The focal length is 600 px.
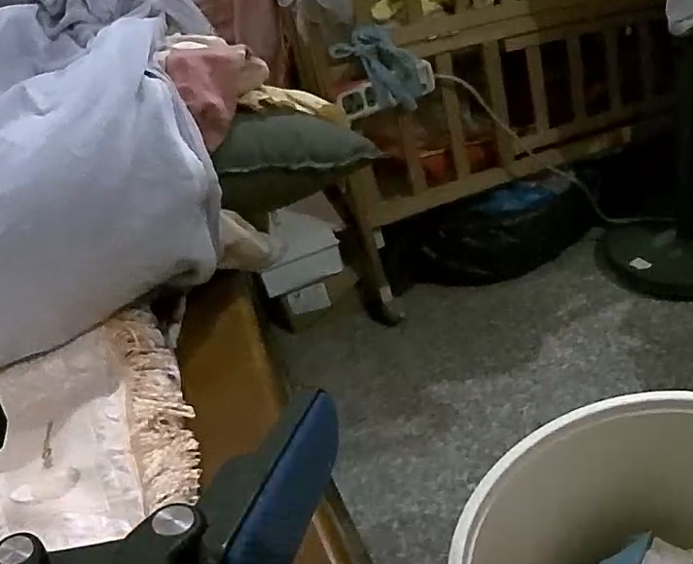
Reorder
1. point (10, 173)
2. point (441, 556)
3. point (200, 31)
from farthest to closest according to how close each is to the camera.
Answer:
point (441, 556)
point (200, 31)
point (10, 173)

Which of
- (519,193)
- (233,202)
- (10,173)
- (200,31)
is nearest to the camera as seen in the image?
(10,173)

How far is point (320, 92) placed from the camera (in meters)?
1.000

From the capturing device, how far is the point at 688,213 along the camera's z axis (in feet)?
3.413

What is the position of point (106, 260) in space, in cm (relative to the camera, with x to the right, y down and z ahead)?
(-18.6, -1.3, 43.6)

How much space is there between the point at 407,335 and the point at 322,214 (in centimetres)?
30.6

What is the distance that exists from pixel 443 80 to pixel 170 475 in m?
0.853

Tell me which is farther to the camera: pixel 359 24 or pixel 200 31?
pixel 359 24

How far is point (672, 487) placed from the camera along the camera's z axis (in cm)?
41.4

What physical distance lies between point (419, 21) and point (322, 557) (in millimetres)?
889

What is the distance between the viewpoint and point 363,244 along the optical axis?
1.135m

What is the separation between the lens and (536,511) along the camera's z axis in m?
0.402

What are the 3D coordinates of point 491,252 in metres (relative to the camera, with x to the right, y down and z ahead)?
(0.282, -0.056, 1.150)

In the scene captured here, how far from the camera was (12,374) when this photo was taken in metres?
0.473

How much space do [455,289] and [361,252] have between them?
21.8 centimetres

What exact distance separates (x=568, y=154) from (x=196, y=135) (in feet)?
2.866

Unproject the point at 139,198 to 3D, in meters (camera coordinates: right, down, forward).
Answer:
(-0.159, -0.059, 0.433)

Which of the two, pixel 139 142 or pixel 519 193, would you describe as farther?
pixel 519 193

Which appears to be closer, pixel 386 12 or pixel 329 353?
pixel 386 12

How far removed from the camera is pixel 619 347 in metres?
0.943

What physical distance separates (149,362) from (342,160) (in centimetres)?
27.6

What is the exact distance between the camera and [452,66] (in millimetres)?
1009

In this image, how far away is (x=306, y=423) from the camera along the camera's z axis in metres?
0.112
